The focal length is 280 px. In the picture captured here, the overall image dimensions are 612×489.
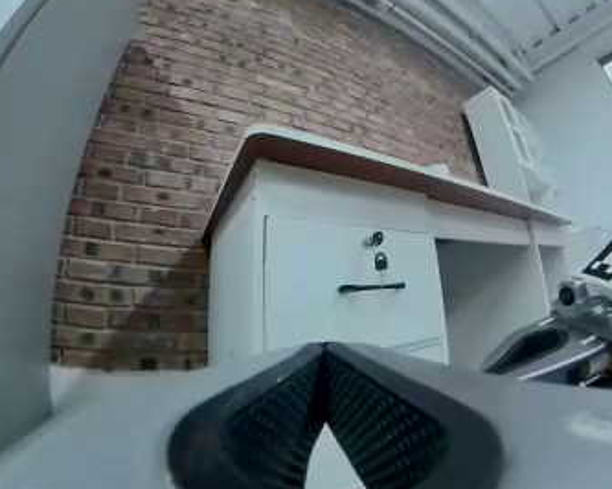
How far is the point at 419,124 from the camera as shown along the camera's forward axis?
1.50m

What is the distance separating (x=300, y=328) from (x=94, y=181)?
0.77 meters

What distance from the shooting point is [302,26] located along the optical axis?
1.22 metres

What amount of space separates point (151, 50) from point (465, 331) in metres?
1.56

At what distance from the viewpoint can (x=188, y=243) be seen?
795mm

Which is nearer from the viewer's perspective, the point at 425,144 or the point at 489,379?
the point at 489,379

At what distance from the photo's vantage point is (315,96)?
1.15 metres

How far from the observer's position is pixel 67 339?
59.3 cm

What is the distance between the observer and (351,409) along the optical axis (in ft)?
0.30

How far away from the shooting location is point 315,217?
1.209 feet

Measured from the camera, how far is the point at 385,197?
1.428 feet

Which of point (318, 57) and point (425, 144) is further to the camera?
point (425, 144)

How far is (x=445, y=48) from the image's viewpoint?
188.1 centimetres

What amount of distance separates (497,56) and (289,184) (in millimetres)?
2859

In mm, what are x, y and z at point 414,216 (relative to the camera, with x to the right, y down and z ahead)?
(188, -47, 459)

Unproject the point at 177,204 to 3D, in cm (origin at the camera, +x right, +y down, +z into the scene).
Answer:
(-39.3, -11.5, 79.7)

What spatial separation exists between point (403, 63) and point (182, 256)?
1.84 m

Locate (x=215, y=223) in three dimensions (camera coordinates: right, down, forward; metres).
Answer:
(-0.210, -0.047, 0.630)

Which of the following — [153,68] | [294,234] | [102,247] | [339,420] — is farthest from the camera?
[153,68]

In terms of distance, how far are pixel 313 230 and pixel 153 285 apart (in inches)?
23.07

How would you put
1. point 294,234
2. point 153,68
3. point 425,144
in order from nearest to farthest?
1. point 294,234
2. point 153,68
3. point 425,144

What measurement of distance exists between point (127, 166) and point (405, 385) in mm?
921

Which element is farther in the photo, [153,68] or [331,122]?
[331,122]
